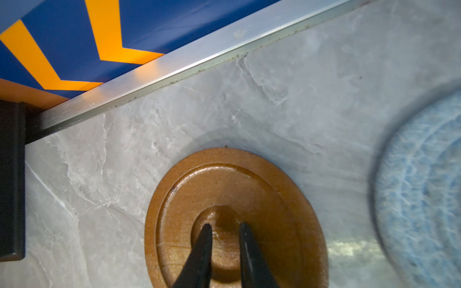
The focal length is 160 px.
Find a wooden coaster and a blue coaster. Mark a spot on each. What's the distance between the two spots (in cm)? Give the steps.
Wooden coaster: pixel (223, 188), depth ≈ 9.9 cm
Blue coaster: pixel (405, 229), depth ≈ 7.5 cm
Offset across the image ≈ 8.5 cm
Depth offset = 9.9 − 7.5 = 2.4 cm
Total distance = √(offset across the image² + depth offset²) = √(8.5² + 2.4²) = 8.8 cm
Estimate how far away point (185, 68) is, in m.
0.142
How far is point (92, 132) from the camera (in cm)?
15.0
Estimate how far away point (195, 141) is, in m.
0.117
